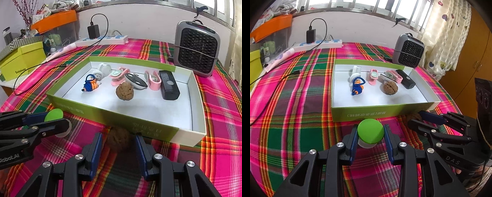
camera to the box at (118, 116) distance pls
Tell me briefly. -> It's 12.3 centimetres away.
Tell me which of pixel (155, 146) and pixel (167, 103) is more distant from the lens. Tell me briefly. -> Pixel (167, 103).
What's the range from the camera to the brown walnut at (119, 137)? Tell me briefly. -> The brown walnut at (119, 137) sits about 11.7 centimetres away.
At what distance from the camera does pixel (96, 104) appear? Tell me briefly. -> The camera is 18.3 centimetres from pixel (96, 104).
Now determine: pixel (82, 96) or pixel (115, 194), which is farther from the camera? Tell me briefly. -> My answer is pixel (82, 96).
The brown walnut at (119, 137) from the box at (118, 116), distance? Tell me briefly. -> I'd say 2.3 centimetres.
